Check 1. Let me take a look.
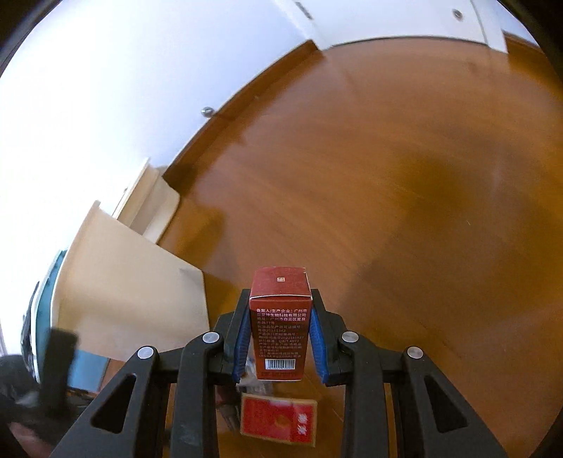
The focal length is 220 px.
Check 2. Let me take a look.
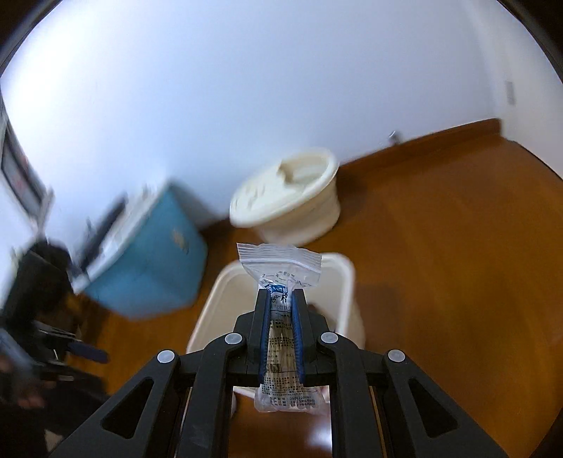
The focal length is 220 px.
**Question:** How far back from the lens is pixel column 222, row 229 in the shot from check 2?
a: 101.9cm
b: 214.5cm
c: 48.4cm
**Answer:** a: 101.9cm

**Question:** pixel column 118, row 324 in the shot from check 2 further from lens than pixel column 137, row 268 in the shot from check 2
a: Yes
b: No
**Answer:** a: Yes

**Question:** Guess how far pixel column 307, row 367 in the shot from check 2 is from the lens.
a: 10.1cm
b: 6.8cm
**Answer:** b: 6.8cm

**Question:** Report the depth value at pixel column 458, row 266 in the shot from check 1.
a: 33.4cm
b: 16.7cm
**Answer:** b: 16.7cm

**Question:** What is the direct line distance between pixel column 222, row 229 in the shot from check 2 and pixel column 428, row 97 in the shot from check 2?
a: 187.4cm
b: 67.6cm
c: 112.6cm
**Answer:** c: 112.6cm

